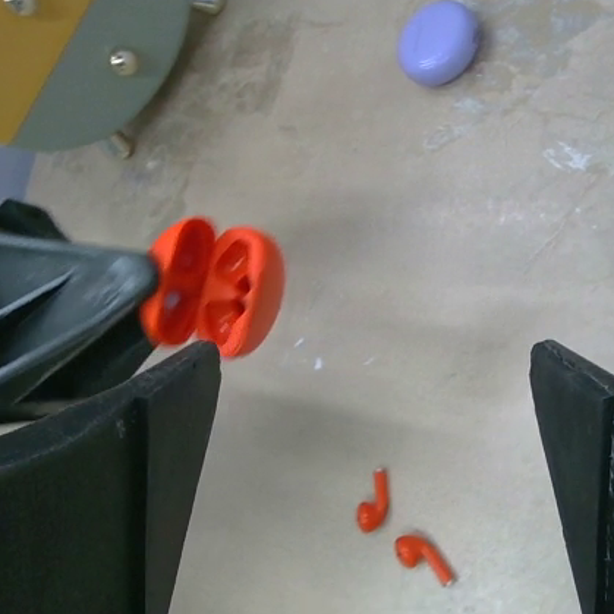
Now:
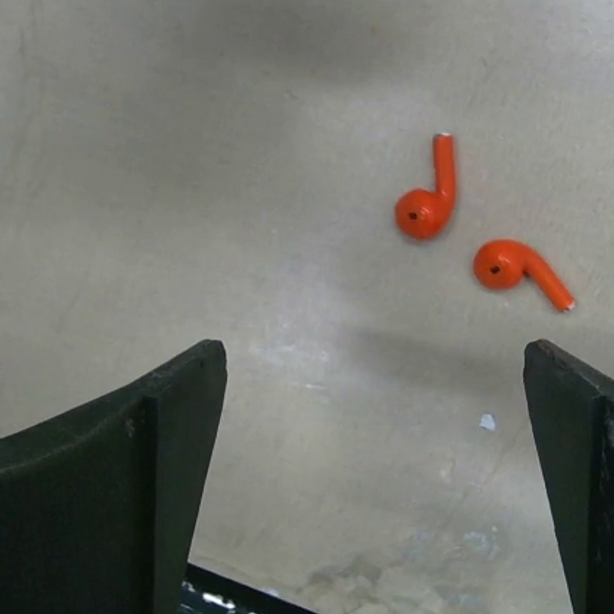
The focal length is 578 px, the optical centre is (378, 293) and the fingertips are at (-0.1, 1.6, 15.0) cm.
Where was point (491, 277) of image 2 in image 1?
[399, 558]
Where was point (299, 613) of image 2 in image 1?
out of view
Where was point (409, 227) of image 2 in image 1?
[362, 524]
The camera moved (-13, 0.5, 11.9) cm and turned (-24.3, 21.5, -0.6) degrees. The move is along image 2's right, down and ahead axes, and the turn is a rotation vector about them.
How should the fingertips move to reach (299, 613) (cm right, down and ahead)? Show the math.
In image 1: out of view, so can't triangulate
Depth by eye ≈ 22.0 cm
Right of the camera ≈ -3.1 cm
Down from the camera ≈ 12.3 cm
Offset = (right, down, depth) - fingertips = (-3.1, 12.3, 22.0) - (-0.1, 1.6, 15.0) = (-3.0, 10.7, 7.0) cm
Between the fingers? no
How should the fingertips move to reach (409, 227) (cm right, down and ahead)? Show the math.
In image 1: (362, 524)
Lens distortion: small
With the camera's turn undone = (362, 524) rotated by (24.3, -21.5, 0.6) degrees = (137, 271)
Disparity in x = 137 - 409 = -272 px
Pixels from centre = 137 - 378 = -241 px
Depth = (focal length · move right - pixels from centre · move ahead) / disparity = (578 · (-13) - (-241) · 11.9) / (-272) = (-7514 - (-2867.9)) / (-272) = -4646.1 / (-272) = 17.1 cm
Right of the camera = (x - centre x) · depth / focal length = (409 - 378) · 17.1 / 578 = 0.9 cm
Down from the camera = (y - centre y) · depth / focal length = (227 - 293) · 17.1 / 578 = -2.0 cm
Offset = (right, down, depth) - fingertips = (0.9, -2.0, 17.1) - (-0.1, 1.6, 15.0) = (1.0, -3.6, 2.1) cm
Between the fingers? no
